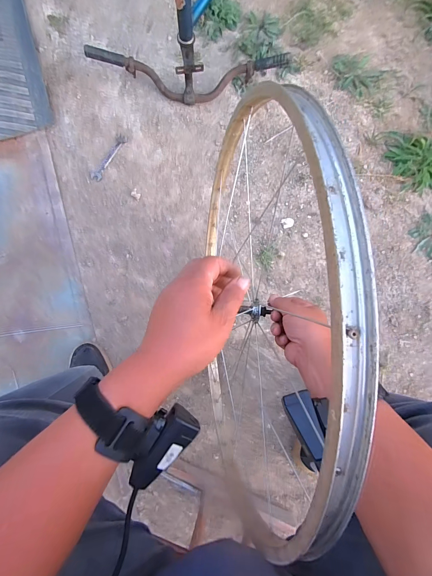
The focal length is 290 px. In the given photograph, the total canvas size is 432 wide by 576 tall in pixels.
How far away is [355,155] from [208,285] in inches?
32.88

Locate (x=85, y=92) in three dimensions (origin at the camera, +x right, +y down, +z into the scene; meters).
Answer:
(-0.359, -0.540, 0.788)

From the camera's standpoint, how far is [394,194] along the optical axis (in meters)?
0.83

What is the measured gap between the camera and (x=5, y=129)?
74.1 centimetres

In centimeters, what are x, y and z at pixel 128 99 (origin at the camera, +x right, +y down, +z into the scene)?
(-24.7, -52.9, 80.4)

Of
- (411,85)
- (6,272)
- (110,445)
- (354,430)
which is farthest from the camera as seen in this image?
(411,85)

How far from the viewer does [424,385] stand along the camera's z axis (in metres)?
0.74

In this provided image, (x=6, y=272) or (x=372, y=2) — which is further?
(x=372, y=2)

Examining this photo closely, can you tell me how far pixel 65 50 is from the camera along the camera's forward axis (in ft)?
2.63

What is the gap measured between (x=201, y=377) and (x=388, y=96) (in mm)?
1009

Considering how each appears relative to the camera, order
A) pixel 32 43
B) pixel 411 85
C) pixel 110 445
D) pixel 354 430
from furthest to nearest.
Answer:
pixel 411 85 → pixel 32 43 → pixel 110 445 → pixel 354 430

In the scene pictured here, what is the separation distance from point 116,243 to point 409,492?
2.389 ft

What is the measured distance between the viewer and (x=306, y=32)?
889 mm

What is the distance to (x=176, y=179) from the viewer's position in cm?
79.1

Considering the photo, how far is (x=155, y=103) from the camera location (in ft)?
2.67

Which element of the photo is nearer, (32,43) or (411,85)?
(32,43)

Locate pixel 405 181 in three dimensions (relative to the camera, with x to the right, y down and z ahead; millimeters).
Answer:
(554, -313, 835)

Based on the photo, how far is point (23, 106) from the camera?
0.76 metres

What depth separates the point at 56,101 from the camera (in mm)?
776

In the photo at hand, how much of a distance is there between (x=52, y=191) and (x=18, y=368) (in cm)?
45.0

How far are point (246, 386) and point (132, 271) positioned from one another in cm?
41.8

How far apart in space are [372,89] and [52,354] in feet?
3.90
